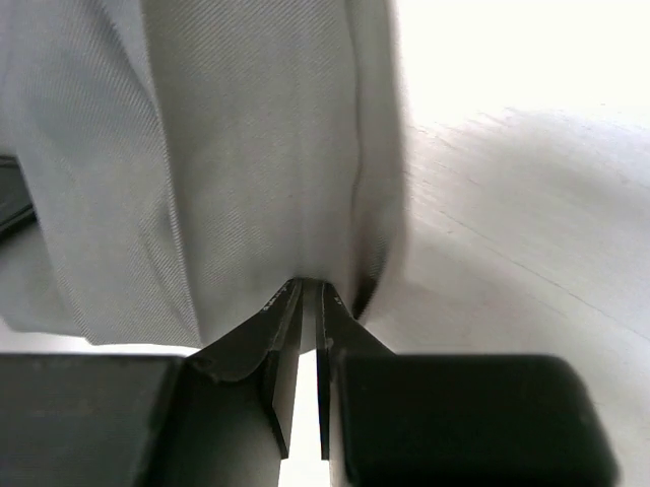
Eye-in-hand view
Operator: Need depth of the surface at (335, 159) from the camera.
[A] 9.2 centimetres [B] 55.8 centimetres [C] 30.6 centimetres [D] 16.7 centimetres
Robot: D
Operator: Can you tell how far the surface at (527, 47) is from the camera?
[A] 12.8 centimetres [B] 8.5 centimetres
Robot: A
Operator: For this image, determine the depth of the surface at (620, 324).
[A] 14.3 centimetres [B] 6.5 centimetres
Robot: A
